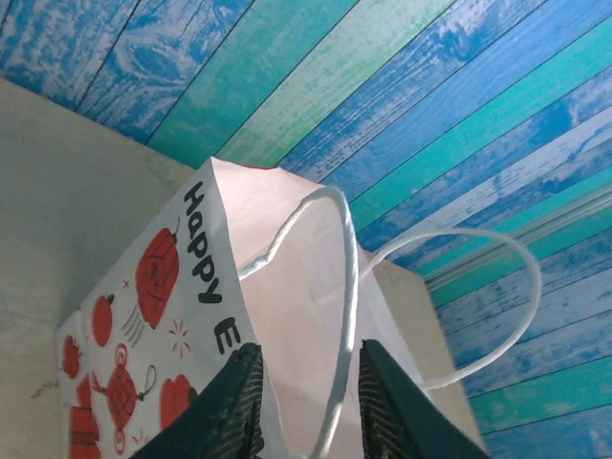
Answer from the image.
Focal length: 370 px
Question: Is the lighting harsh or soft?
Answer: The lighting is soft and fairly even, with no harsh glare.

Question: How much larger is the depth of the spot at (447, 188) than that of the spot at (496, 60), in centimeters? Just the number.
Answer: 22.4

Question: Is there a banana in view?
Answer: No, there is no banana in view.

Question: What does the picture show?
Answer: A white bag with red lantern drawings and looped handles stands in front of blue and green wood-look planks, with dark gripper fingers at the bottom edge.

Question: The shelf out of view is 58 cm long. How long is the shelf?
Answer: 58 cm

